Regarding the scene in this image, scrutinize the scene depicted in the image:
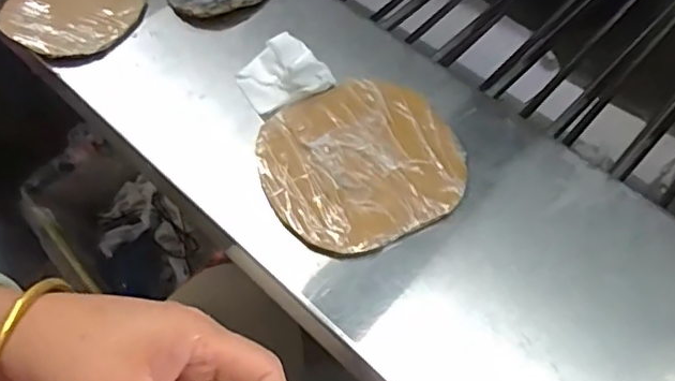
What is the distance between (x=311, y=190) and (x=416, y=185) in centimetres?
8.0

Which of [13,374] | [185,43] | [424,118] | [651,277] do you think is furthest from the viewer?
[185,43]

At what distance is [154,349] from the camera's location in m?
0.27

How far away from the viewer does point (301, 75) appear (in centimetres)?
51.9

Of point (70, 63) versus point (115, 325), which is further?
point (70, 63)

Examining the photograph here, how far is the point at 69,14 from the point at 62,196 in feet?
1.33

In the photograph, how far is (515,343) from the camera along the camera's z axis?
0.44m

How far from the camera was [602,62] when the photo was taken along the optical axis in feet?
4.64

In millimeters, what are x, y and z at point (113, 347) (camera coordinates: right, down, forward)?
(-90, 63, 255)

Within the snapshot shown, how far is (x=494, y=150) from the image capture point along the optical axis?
52.1 centimetres

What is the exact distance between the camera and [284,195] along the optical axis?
488 mm

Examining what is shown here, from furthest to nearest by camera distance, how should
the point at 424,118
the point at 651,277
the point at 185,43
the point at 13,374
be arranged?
the point at 185,43 → the point at 424,118 → the point at 651,277 → the point at 13,374

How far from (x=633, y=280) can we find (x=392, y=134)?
20.5cm

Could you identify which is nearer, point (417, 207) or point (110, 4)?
point (417, 207)

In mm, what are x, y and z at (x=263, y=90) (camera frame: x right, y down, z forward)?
(-64, -85, 544)

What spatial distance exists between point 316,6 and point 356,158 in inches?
7.50

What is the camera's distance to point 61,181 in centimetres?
93.4

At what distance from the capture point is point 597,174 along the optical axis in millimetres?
513

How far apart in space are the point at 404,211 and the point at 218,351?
23.0 cm

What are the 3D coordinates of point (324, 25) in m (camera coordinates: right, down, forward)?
(-0.013, -0.155, 0.598)

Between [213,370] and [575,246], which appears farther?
[575,246]

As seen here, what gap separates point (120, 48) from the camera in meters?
0.58

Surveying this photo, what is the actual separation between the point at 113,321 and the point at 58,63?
0.37 metres
